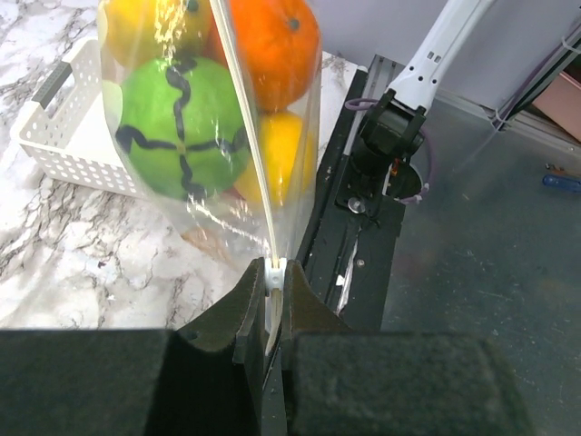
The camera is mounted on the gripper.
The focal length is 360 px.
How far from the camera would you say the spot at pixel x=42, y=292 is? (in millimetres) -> It's roughly 409 mm from the lens.
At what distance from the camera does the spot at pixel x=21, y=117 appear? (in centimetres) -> It's 41.8 cm away.
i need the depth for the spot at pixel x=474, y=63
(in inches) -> Estimated at 28.1 in.
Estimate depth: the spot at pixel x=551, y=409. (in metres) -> Around 0.479 m.
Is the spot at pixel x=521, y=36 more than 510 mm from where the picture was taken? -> yes
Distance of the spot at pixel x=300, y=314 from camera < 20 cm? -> yes
